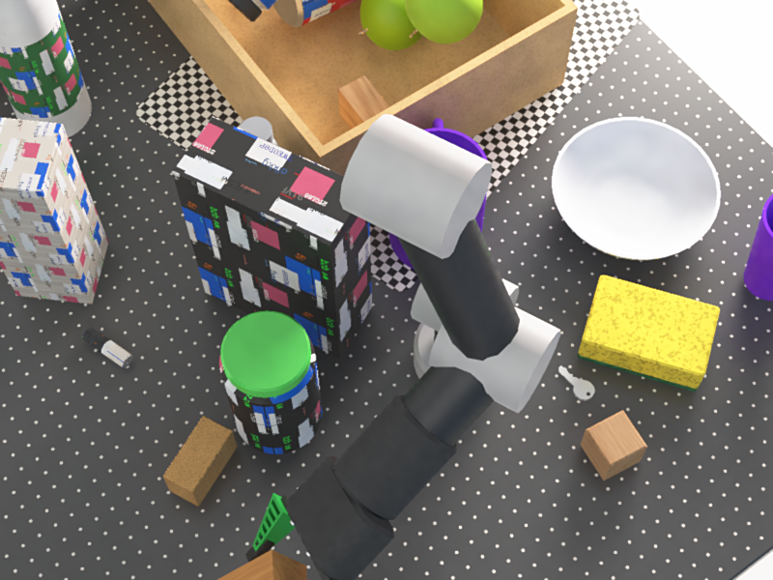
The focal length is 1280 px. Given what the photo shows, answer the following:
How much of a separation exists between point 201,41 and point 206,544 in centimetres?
50.8

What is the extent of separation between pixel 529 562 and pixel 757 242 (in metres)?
0.356

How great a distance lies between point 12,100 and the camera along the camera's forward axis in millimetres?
1269

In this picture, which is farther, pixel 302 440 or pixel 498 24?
pixel 498 24

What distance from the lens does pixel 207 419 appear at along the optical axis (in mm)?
1127

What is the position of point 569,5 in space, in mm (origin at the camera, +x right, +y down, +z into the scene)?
(177, -275, 1240)

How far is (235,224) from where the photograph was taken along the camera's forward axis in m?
1.067

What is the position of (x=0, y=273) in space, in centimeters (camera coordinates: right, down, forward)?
(-37.4, -1.6, 124.2)

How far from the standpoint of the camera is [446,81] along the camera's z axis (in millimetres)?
1198

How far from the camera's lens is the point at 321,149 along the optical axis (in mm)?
1163

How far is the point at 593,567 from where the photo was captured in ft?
3.621

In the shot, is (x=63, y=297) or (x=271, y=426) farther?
(x=63, y=297)

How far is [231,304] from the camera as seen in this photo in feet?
4.004

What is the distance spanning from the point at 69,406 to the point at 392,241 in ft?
1.116

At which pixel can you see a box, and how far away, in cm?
(200, 460), 110.9 cm

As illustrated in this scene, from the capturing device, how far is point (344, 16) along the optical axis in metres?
1.384

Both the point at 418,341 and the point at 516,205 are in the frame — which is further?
the point at 516,205

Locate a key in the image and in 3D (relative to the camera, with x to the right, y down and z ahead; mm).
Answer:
(578, 385), at (176, 88, 1180)

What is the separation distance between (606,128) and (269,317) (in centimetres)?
42.5
